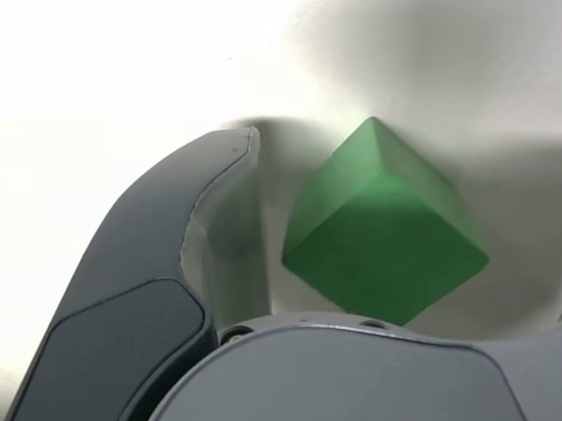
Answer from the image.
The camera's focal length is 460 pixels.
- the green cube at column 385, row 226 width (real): 52 millimeters
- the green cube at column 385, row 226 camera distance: 111 millimeters
